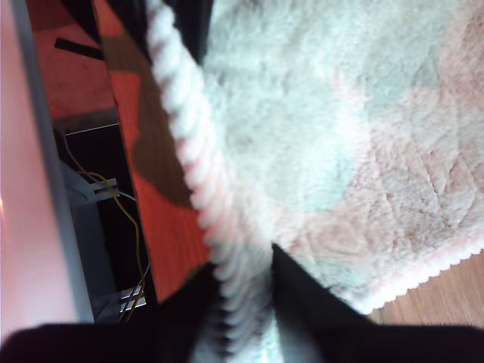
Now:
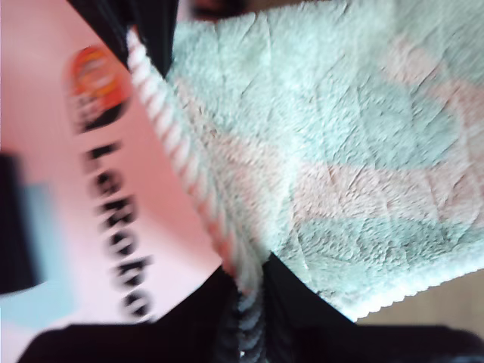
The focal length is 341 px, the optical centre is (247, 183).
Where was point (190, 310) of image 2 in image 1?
on the gripper
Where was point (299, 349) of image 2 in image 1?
on the gripper
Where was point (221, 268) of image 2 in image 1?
on the gripper
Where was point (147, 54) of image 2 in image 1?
moved
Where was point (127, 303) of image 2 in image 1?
out of view
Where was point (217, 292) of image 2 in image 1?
on the gripper
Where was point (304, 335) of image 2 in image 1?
on the gripper
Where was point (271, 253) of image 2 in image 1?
on the gripper
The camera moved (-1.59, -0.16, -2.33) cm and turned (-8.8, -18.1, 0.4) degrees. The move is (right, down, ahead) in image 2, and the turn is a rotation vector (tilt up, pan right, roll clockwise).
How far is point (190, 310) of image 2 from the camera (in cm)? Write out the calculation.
Same point in image 1: it moves with the camera, so can't triangulate
Depth by eye ≈ 8.3 cm
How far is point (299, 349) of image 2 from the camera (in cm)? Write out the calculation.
Same point in image 1: it moves with the camera, so can't triangulate
Depth by eye ≈ 7.0 cm
